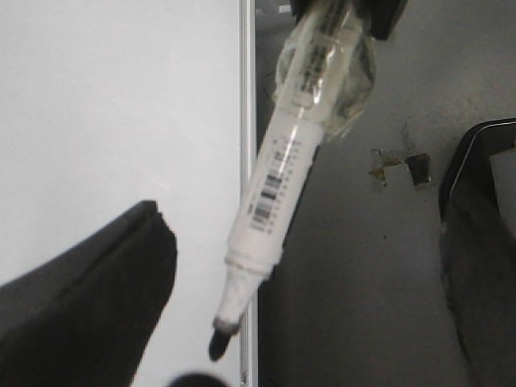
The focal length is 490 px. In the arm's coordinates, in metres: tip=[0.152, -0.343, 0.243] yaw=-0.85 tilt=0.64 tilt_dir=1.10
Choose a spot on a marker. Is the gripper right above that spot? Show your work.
Marker: at (282, 180)
Spot straight below the gripper: (414, 250)
Offset right in the picture ~ -0.009 m
Offset up in the picture ~ 0.021 m
Picture right, in the arm's axes = (cos(yaw), sin(yaw)) = (cos(-0.85), sin(-0.85)) = (0.660, -0.751)
Picture up, in the arm's axes = (-sin(yaw), cos(yaw)) = (0.751, 0.660)
Move = offset right * picture right + offset up * picture up = -0.009 * (0.660, -0.751) + 0.021 * (0.751, 0.660) = (0.010, 0.021) m
Target = tip + move = (0.152, -0.343) + (0.010, 0.021) = (0.162, -0.322) m
Length of the move = sqrt(0.010**2 + 0.021**2) = 0.023 m
Lined up (within 0.02 m)? 0.023 >= 0.02, so no
